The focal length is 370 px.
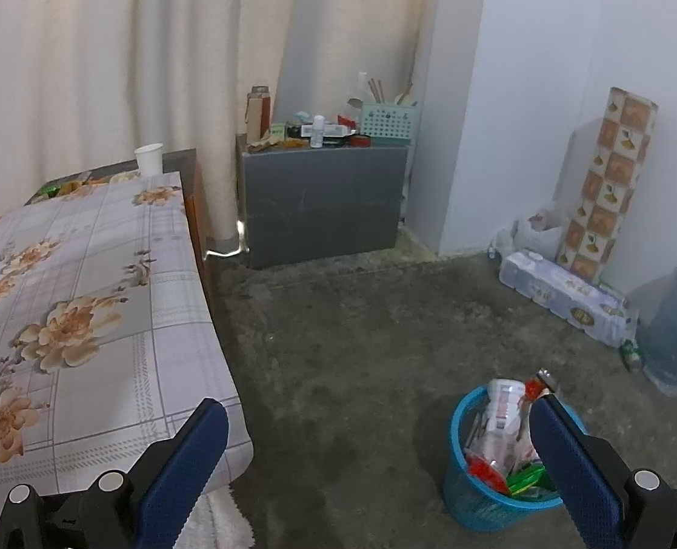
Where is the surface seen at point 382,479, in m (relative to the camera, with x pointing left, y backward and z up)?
(-0.077, -0.645, -0.396)

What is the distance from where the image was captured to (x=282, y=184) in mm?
1121

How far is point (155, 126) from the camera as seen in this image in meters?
1.001

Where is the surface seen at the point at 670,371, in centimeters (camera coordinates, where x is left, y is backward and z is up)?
(-100.7, -77.5, -28.3)

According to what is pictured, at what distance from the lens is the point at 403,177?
1.250 m

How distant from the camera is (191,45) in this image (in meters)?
0.922

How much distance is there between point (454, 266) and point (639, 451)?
903mm

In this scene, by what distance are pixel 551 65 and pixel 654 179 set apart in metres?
0.557

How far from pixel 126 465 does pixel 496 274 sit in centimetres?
132.3

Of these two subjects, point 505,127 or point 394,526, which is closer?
point 394,526

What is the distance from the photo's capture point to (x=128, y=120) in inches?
37.56

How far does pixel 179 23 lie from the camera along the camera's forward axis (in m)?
0.873

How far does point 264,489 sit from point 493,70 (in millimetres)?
1313

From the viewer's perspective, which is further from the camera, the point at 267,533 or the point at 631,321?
the point at 631,321

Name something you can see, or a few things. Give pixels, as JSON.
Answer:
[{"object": "blue basket", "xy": [483, 499]}]

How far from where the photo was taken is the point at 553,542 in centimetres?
49.0

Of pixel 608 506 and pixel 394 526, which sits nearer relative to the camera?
pixel 608 506

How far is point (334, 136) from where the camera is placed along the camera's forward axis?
3.773 ft
